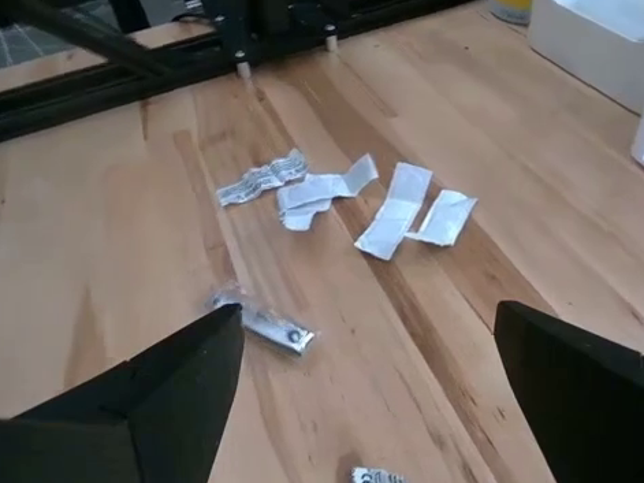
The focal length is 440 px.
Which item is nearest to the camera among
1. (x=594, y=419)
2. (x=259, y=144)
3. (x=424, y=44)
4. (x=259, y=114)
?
(x=594, y=419)

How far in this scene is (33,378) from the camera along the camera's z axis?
287mm

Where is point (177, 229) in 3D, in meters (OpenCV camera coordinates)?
(-0.115, -0.010, 0.359)

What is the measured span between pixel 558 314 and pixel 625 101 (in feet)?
0.778

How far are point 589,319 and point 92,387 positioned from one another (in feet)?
0.916

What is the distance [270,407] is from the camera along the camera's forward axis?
254 mm

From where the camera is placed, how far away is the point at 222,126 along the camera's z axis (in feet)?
1.464

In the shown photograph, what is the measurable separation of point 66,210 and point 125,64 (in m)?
0.178

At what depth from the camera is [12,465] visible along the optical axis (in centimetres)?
4.0

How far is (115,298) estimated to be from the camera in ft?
1.054

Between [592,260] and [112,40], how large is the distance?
1.568 feet

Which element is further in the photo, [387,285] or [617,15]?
[617,15]

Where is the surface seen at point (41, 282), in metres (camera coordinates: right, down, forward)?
(-0.212, 0.031, 0.341)

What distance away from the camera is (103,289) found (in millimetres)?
329

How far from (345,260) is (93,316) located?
7.08 inches

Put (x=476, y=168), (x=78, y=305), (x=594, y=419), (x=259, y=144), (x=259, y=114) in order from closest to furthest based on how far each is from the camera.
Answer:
(x=594, y=419)
(x=78, y=305)
(x=476, y=168)
(x=259, y=144)
(x=259, y=114)

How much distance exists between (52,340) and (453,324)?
26.6cm

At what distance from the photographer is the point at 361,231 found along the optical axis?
332 millimetres

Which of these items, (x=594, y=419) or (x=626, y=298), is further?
(x=626, y=298)

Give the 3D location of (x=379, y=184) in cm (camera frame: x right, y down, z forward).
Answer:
(4.7, -4.7, 36.3)

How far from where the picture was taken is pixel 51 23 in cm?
42.0

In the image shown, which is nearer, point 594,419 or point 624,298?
point 594,419

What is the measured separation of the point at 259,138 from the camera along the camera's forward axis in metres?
0.424
